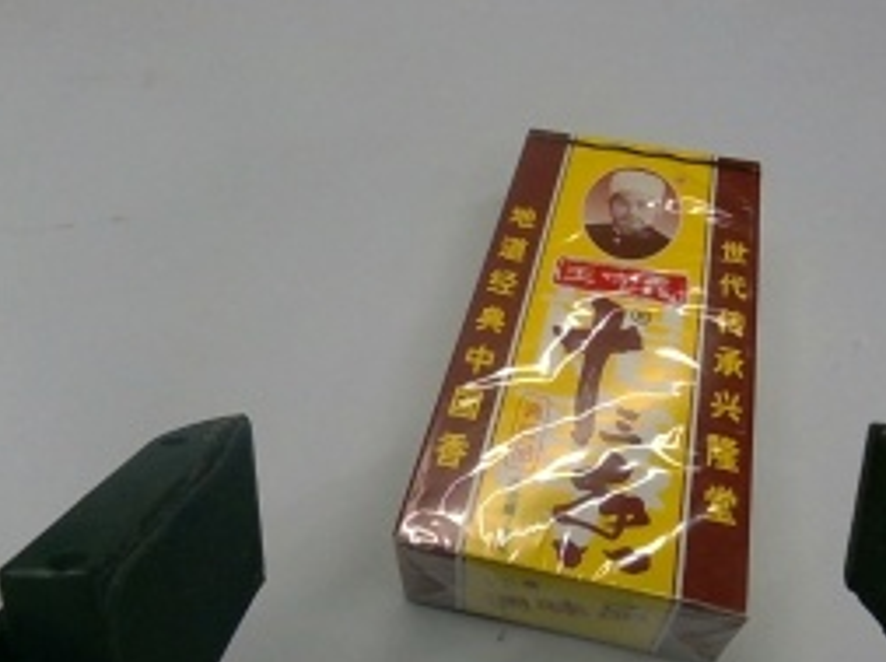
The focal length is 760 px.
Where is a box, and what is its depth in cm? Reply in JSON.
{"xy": [576, 513], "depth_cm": 13.0}
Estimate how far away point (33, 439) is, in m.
0.166
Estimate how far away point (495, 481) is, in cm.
13.3
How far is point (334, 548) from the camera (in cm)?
15.2
